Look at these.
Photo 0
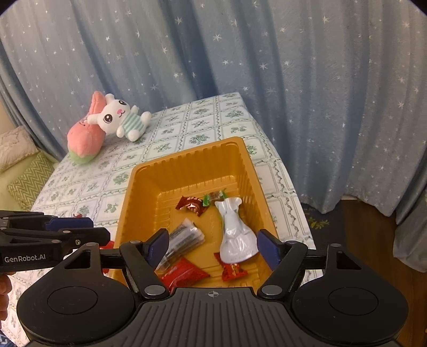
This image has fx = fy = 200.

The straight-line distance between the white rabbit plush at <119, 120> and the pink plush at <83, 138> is 133 millimetres.
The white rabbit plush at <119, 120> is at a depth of 543 millimetres.
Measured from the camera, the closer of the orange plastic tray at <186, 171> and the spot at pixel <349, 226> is the orange plastic tray at <186, 171>.
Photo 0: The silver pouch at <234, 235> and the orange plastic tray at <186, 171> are 170 millimetres apart.
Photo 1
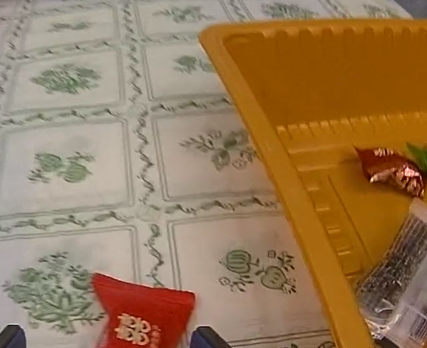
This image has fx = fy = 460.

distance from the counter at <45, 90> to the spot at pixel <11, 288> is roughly 163 millimetres
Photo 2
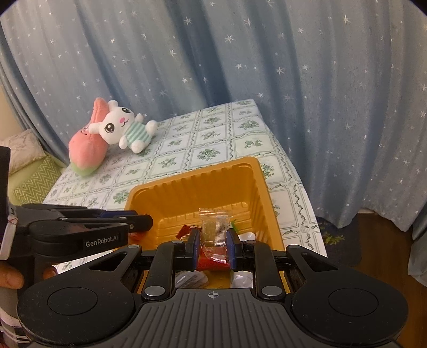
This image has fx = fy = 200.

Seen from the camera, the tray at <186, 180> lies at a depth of 308 millimetres.
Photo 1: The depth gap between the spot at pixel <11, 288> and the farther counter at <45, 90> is 109 millimetres.
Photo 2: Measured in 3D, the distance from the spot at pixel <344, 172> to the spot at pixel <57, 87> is 1532 millimetres.
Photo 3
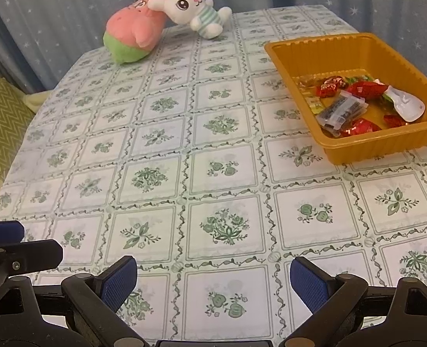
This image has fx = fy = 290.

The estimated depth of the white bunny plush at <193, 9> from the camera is 617 millimetres.
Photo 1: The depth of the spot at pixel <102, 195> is 259 millimetres.
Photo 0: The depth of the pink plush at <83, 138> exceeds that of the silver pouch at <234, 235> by 258 millimetres.
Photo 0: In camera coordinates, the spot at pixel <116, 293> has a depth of 52 millimetres.
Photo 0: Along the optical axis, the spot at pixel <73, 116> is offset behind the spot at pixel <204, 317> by 889 millimetres.
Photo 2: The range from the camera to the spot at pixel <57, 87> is 780 millimetres.
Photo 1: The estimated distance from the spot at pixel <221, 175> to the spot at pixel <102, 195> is 69 millimetres.
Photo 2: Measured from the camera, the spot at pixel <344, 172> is 706 millimetres away.
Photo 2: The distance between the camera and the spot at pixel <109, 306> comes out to 45 millimetres.
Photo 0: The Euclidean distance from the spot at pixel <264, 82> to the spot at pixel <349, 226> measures 907 millimetres.
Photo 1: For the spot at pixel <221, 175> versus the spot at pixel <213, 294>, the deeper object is the spot at pixel <221, 175>.
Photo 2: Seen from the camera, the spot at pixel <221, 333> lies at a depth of 40 millimetres.
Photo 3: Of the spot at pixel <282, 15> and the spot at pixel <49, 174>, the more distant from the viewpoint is the spot at pixel <282, 15>.
